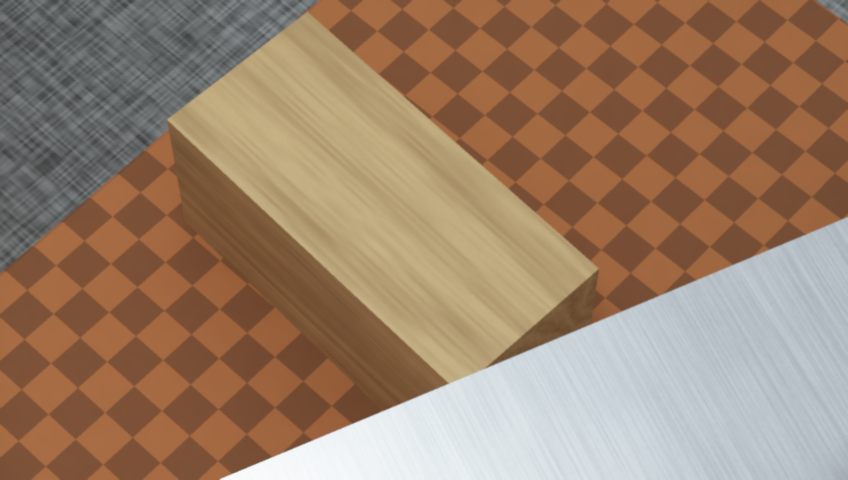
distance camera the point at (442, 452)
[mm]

490

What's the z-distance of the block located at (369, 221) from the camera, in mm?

678

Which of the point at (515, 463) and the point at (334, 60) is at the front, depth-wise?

point at (515, 463)

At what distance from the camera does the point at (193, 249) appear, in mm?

745

